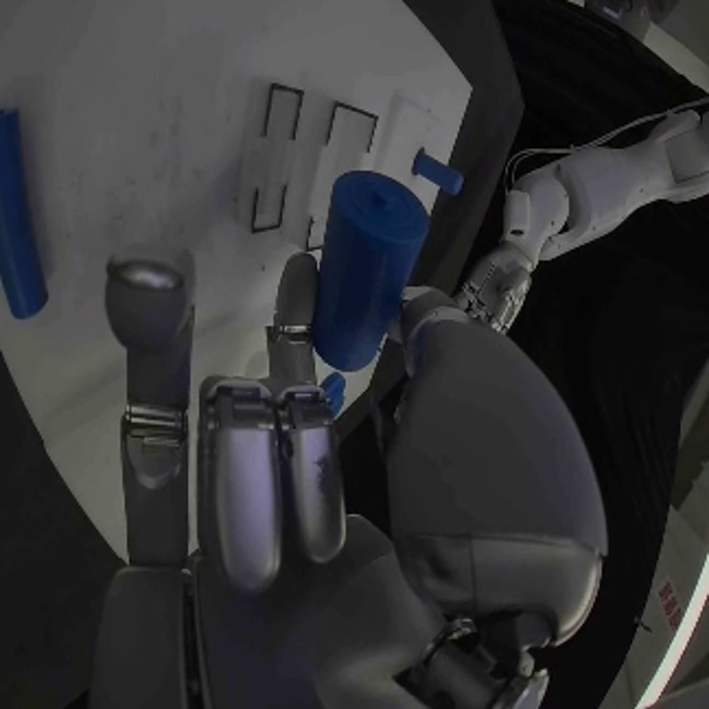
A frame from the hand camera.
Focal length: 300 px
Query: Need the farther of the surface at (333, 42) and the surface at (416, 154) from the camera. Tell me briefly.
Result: The surface at (416, 154) is farther.
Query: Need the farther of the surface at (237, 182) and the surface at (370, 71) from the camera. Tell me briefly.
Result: The surface at (370, 71) is farther.
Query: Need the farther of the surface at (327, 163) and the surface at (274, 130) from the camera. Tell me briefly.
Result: The surface at (327, 163) is farther.
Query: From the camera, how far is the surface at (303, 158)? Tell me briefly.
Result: I'd estimate 13.2 centimetres.
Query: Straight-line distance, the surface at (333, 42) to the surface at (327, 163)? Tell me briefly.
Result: Best guess: 5.4 centimetres.
